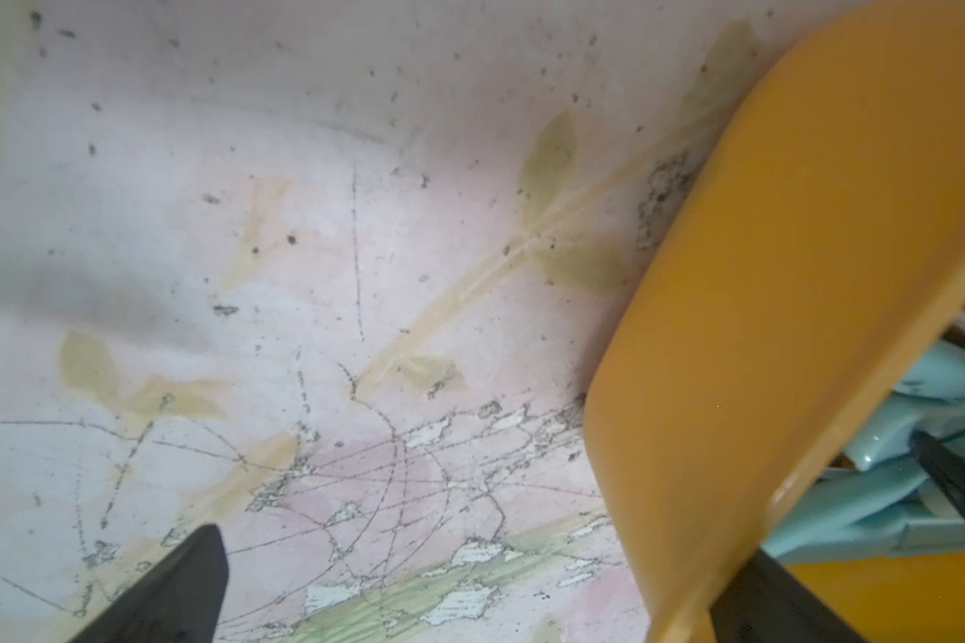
How far are the fingers' ends from the shallow yellow plastic storage box at (919,132)? Use a full sentence.
=> The distance from the fingertips to the shallow yellow plastic storage box at (919,132) is 98 mm.
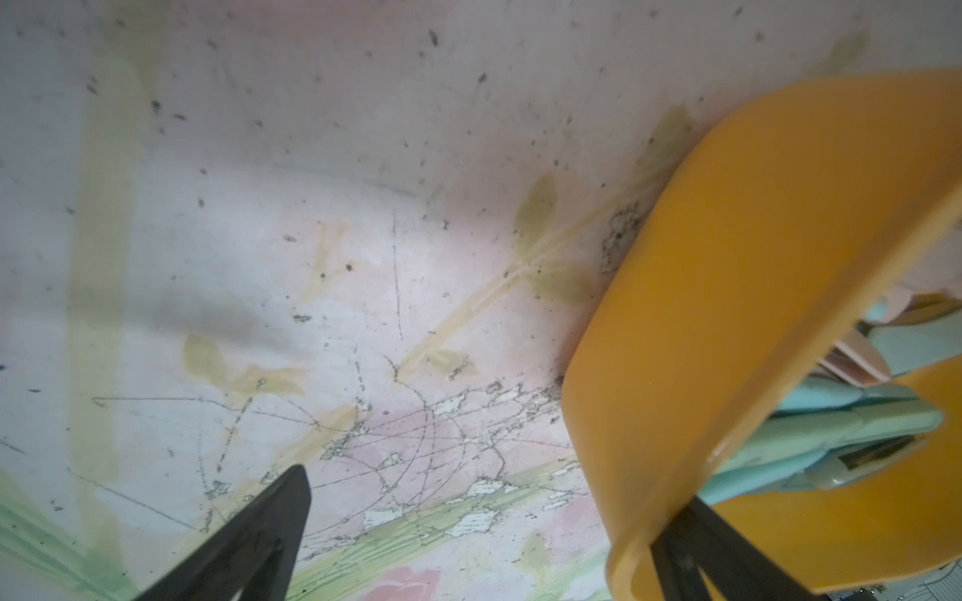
How far are the fingers' ends from the shallow yellow plastic storage box at (789,268)? Use a full sentence.
=> The distance from the fingertips to the shallow yellow plastic storage box at (789,268) is 87 mm.
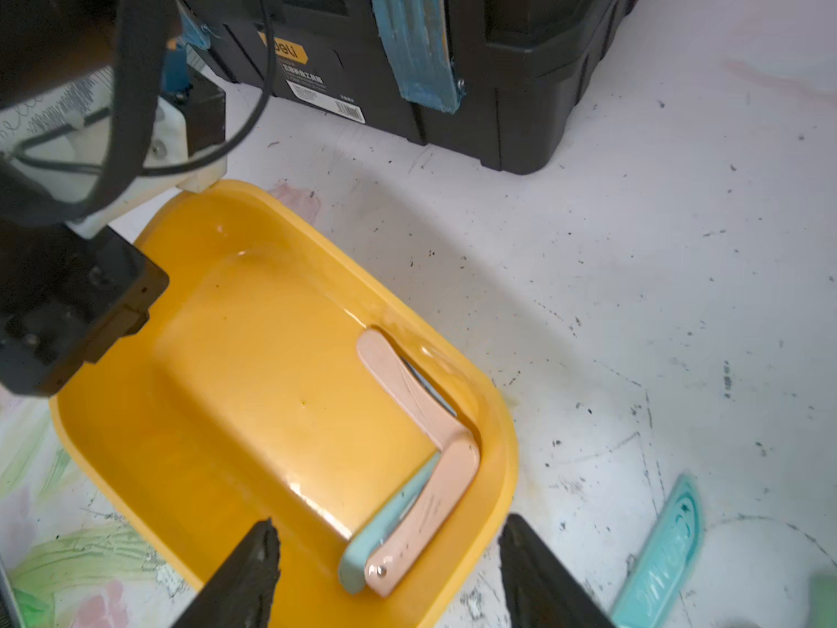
How far are the fingers' ends from the black toolbox at (527,49)? Use a full sentence.
=> The distance from the fingertips to the black toolbox at (527,49) is 203 mm.
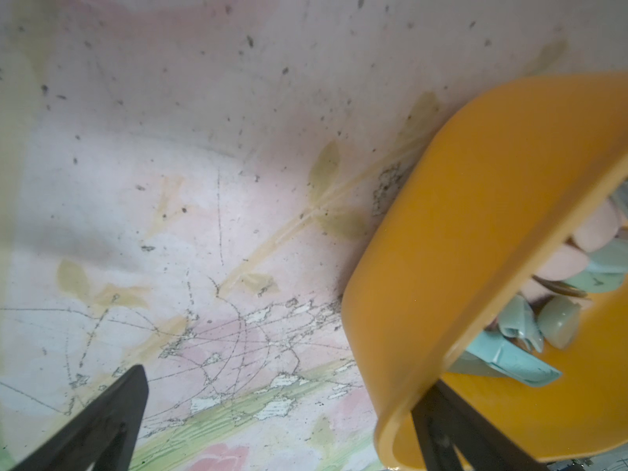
How far are the fingers' ends from the shallow yellow plastic storage box at (538,149)? Use a full sentence.
=> The distance from the fingertips to the shallow yellow plastic storage box at (538,149) is 100 mm.
